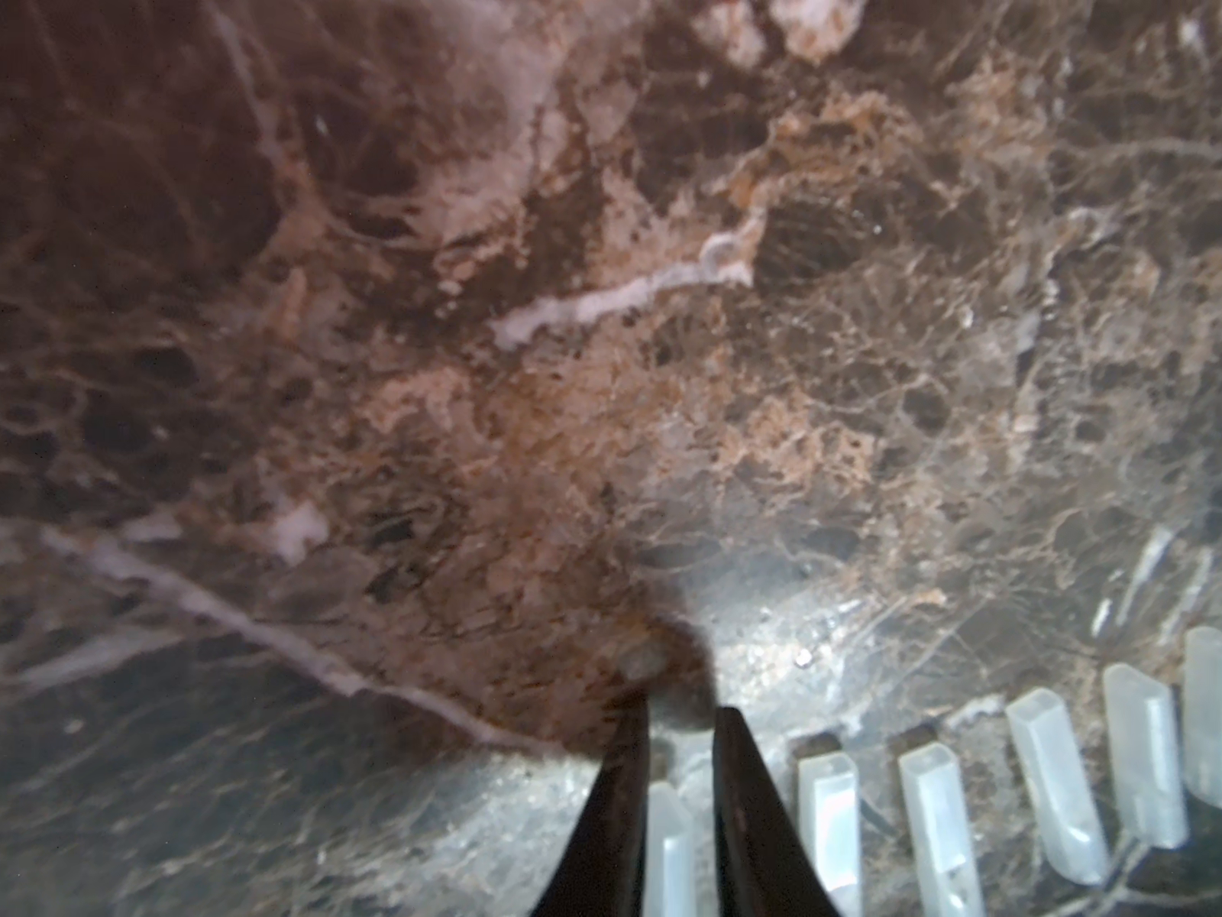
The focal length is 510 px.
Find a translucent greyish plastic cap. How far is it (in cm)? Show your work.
Pixel: (1070, 829)
Edges: (1030, 797), (1086, 781)
Apparent size = sqrt((1086 - 1030)**2 + (797 - 781)**2) = 58 px
Physical size ~ 1.3 cm
Depth = focal length * physical size / apparent size = 510 * 1.3 / 58 = 11.4 cm
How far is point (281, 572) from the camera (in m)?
0.079
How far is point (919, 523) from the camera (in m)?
0.103
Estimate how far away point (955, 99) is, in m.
0.088
